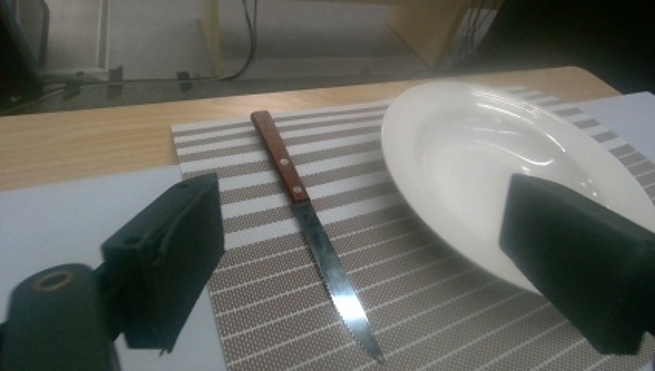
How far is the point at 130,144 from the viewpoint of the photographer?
0.27 m

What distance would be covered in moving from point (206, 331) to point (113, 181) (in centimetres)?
12.1

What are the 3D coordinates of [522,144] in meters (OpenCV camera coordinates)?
(0.178, -0.038, 0.304)

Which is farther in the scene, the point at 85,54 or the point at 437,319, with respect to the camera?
the point at 85,54

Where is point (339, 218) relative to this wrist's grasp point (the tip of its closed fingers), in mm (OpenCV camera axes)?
(-2, 21, 123)

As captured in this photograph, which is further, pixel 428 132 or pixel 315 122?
pixel 315 122

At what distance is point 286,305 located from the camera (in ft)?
0.62

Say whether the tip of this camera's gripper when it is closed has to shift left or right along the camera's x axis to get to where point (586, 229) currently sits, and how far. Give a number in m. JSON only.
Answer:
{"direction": "right", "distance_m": 0.048}

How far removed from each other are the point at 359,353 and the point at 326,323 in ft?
0.07

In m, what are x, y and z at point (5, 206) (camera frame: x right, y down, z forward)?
(-0.191, 0.012, 0.197)

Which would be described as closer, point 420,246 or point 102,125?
point 420,246

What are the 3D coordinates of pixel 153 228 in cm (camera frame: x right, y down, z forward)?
(-3.4, 0.8, 6.6)

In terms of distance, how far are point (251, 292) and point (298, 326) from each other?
33mm

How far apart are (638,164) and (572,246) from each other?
1.268 ft

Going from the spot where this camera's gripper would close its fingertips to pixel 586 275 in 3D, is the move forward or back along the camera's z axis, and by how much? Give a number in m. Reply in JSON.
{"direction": "back", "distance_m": 0.037}

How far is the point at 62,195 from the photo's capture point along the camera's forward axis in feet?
0.68

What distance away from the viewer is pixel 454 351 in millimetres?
190

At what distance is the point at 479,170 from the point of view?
286 millimetres

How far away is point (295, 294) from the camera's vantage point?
0.19 meters

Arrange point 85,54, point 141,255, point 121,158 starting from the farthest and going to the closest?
point 85,54
point 121,158
point 141,255

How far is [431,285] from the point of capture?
214mm

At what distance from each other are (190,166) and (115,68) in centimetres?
141.6

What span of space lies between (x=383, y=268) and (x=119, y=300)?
0.17 metres

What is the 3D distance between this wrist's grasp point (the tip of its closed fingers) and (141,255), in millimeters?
68

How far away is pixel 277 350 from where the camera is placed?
173 millimetres

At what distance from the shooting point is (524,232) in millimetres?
91

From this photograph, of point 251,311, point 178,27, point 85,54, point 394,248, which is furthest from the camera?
point 178,27
